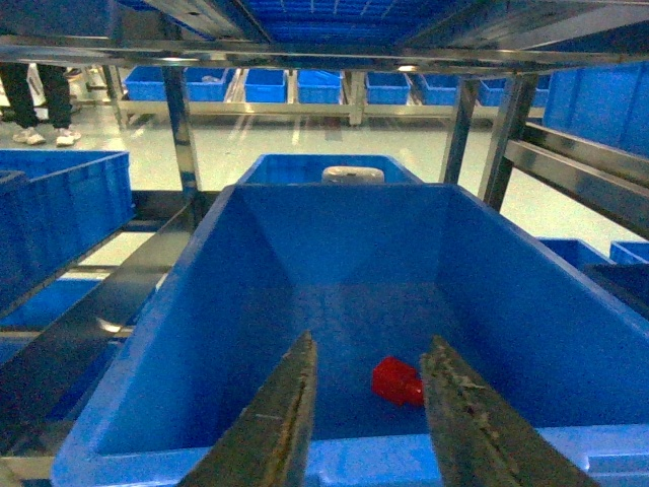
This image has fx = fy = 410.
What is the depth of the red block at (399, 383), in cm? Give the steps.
True size ≈ 4.4 cm
Endpoints: (390, 402), (409, 365)
Apparent size = √((409 - 390)² + (402 - 365)²) = 42 px
Distance from the camera = focal length · true size / apparent size = 410 · 4.4 / 42 = 43.0 cm
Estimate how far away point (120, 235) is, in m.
1.044
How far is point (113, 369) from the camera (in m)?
0.228
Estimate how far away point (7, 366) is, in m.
0.401
